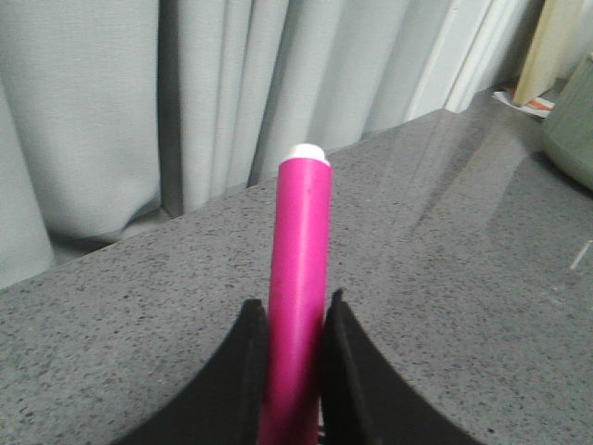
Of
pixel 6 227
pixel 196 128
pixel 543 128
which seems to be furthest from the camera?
pixel 543 128

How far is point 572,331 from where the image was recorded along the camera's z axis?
34.8 centimetres

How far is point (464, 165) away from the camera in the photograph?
1.816 feet

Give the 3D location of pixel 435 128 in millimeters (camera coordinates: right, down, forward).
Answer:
(190, -104, 629)

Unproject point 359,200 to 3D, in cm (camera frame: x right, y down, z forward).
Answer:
(6.0, -0.3, 43.4)

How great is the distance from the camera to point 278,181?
0.124 meters

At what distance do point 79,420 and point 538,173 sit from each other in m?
0.565

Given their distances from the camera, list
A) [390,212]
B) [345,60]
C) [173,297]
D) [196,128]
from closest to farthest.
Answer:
[173,297]
[196,128]
[390,212]
[345,60]

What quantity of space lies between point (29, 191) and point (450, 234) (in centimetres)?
33.6

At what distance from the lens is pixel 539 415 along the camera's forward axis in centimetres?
27.8

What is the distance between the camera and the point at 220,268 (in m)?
0.315

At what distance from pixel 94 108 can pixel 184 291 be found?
12.9 cm

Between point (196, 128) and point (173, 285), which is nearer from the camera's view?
point (173, 285)

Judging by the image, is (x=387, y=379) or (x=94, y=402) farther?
(x=94, y=402)

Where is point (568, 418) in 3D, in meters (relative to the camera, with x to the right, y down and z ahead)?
(0.166, 0.131, 0.281)

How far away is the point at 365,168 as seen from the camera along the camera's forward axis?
0.491 meters

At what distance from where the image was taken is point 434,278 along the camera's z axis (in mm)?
363

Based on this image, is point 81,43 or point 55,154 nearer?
point 81,43

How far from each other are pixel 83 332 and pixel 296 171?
7.53 inches

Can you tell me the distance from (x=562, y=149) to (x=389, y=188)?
27.1 cm

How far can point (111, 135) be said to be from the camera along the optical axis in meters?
0.310

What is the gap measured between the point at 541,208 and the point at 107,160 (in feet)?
1.457

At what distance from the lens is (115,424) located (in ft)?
0.709
